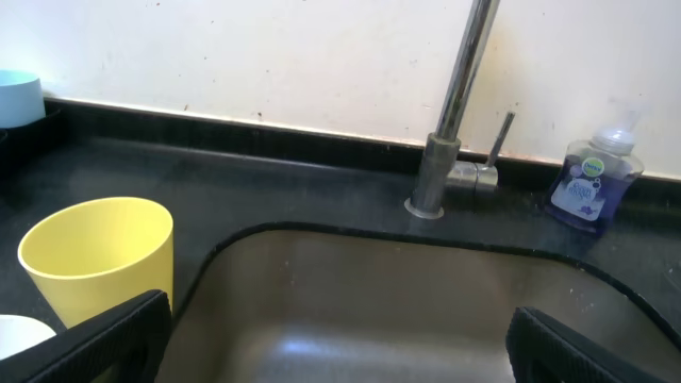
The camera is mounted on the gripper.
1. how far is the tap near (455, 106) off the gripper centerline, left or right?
right by 11.2 cm
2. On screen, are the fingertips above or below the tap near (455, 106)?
below
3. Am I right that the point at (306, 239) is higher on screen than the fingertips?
yes
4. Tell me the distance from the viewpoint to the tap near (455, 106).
35.0 cm
